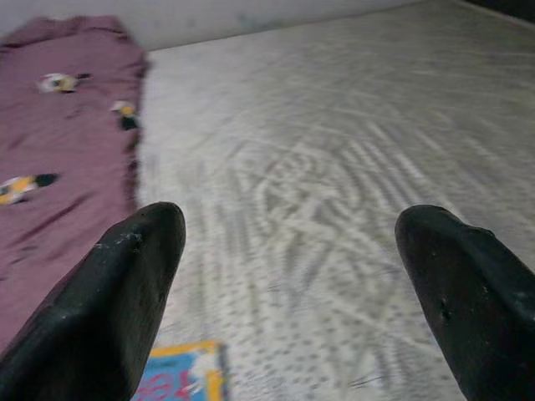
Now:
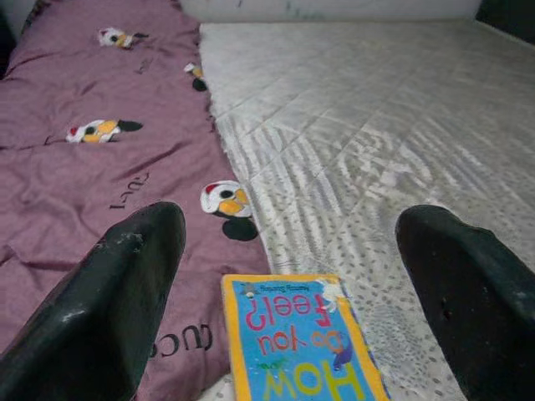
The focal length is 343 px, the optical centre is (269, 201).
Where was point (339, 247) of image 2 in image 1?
[231, 303]
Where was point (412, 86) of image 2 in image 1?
[362, 88]
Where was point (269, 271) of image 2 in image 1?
hidden
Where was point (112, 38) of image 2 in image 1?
[55, 84]
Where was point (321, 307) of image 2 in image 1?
[184, 387]
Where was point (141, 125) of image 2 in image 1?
[56, 178]
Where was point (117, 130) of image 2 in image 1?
[31, 187]
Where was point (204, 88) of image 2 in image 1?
[132, 126]
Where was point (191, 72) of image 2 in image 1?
[118, 110]
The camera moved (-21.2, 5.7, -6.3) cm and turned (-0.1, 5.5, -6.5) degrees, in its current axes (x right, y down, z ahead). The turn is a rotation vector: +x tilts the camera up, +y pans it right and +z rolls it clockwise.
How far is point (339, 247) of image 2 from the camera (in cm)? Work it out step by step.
Same point in image 1: (231, 303)
Lens distortion: small
Corrected for the turn = (231, 303) rotated by (0.1, -5.5, 6.5) degrees = (186, 297)
Shift in x = 186 - 339 = -153 px
Pixels from centre = 186 - 269 = -83 px
Depth = (focal length * move right - pixels from centre * move ahead) / shift = (343 * (-21.2) - (-83) * (-6.3)) / (-153) = (-7271.6 - 522.9) / (-153) = -7794.5 / (-153) = 50.9 cm
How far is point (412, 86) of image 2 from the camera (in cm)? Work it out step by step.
Same point in image 1: (362, 88)
Lens distortion: small
Corrected for the turn = (362, 88) rotated by (0.1, -5.5, 6.5) degrees = (339, 99)
Shift in x = 339 - 412 = -73 px
Pixels from centre = 339 - 269 = 70 px
Depth = (focal length * move right - pixels from centre * move ahead) / shift = (343 * (-21.2) - 70 * (-6.3)) / (-73) = (-7271.6 - (-441)) / (-73) = -6830.6 / (-73) = 93.6 cm
